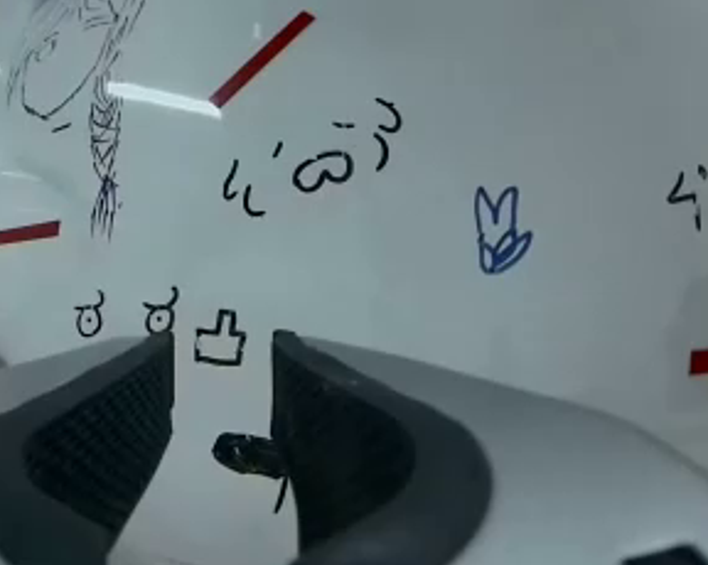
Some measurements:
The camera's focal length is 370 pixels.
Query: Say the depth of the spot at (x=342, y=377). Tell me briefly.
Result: About 9.2 cm.
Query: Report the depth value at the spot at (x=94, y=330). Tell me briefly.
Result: Looks like 17.5 cm.
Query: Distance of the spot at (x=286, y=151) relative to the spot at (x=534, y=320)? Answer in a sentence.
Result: They're about 13.5 cm apart.
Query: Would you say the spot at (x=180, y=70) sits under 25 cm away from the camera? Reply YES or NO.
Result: YES
